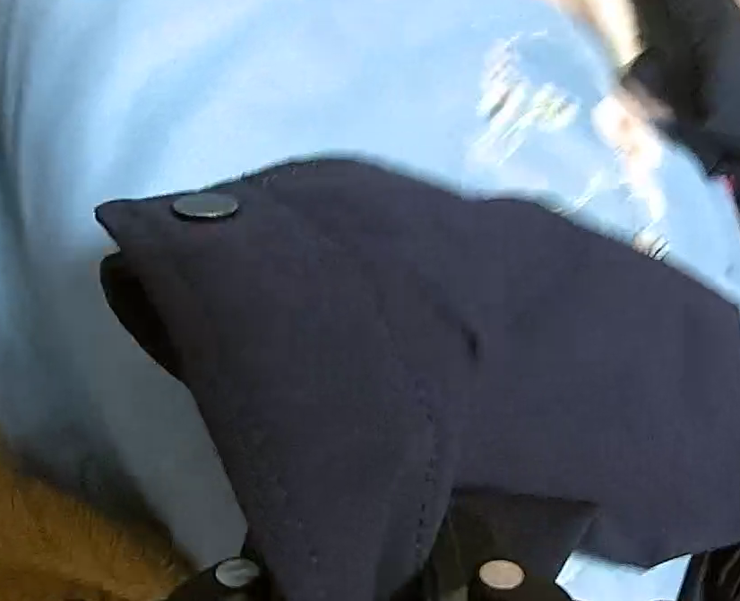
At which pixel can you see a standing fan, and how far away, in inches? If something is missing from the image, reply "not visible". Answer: not visible
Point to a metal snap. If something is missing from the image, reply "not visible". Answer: <205, 208>
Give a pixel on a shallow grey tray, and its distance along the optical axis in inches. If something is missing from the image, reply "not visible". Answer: not visible
